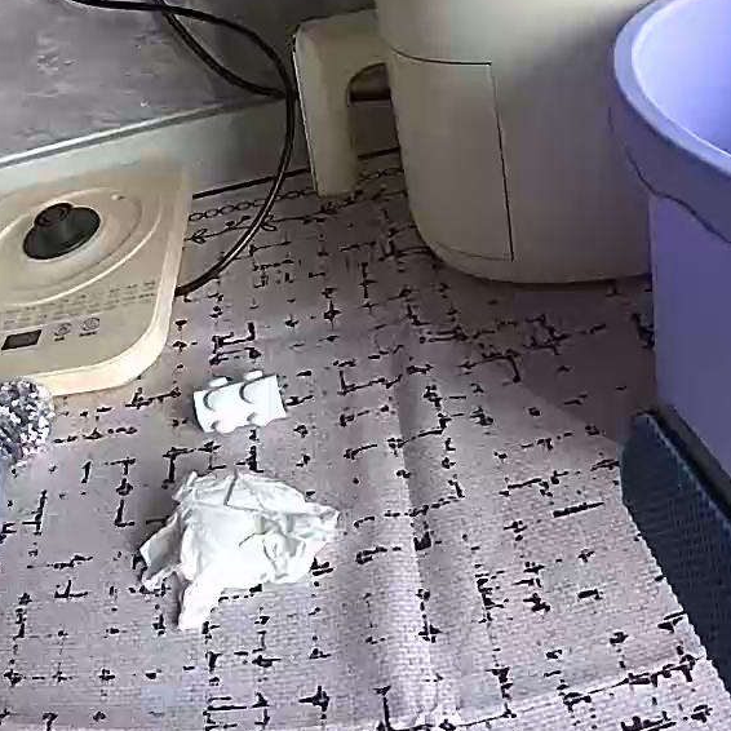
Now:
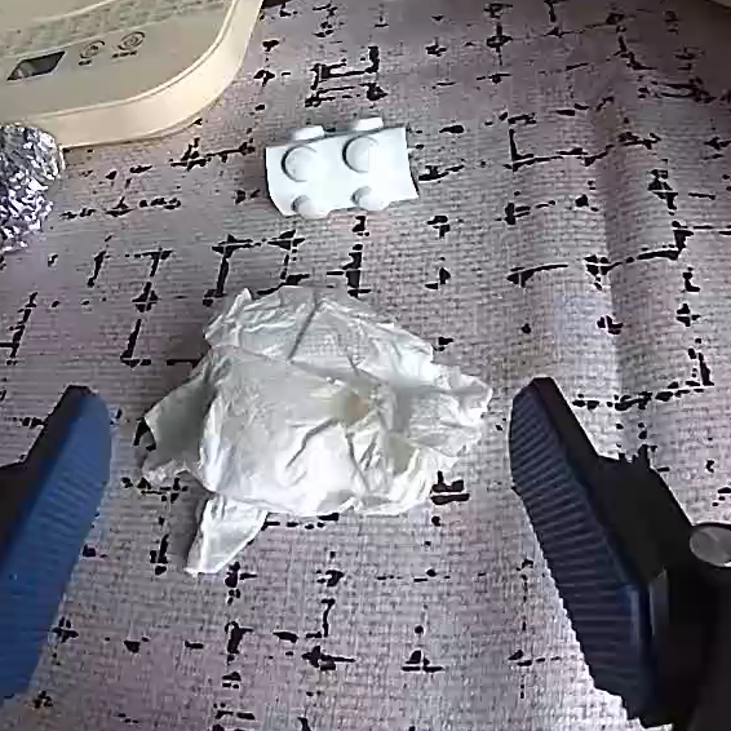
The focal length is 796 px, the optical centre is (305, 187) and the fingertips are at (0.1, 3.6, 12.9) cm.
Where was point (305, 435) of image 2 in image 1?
[239, 544]
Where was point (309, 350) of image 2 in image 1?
[236, 499]
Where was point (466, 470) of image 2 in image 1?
[329, 555]
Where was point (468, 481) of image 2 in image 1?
[331, 561]
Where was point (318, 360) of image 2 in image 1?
[241, 504]
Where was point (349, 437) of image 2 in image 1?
[262, 542]
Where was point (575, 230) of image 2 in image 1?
[381, 425]
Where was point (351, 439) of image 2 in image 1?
[264, 543]
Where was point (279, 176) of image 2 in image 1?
[202, 408]
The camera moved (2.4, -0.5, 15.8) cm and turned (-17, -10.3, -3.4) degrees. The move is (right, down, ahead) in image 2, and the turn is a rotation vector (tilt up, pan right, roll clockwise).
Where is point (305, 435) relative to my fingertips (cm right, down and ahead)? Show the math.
Match in image 1: (239, 544)
Lens distortion: too large to triangulate
Estimated depth ~ 16.9 cm
Right of the camera ~ 0.0 cm
Down from the camera ~ 5.5 cm
From the fingertips = (right, down, depth) - fingertips = (0.0, 5.5, 16.9) - (0.1, 3.6, 12.9) = (-0.1, 1.9, 4.0) cm
Between the fingers? no
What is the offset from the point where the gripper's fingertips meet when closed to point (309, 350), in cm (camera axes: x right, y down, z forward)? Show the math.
Match in image 1: (236, 499)
Lens distortion: too large to triangulate
Estimated depth ~ 17.7 cm
Right of the camera = (x - centre x) * depth / focal length = (309 - 305) * 17.7 / 796 = 0.1 cm
Down from the camera = (y - centre y) * depth / focal length = (350 - 187) * 17.7 / 796 = 3.6 cm
From the fingertips = (right, down, depth) - fingertips = (0.1, 3.6, 17.7) - (0.1, 3.6, 12.9) = (0.0, 0.0, 4.8) cm
Between the fingers? no
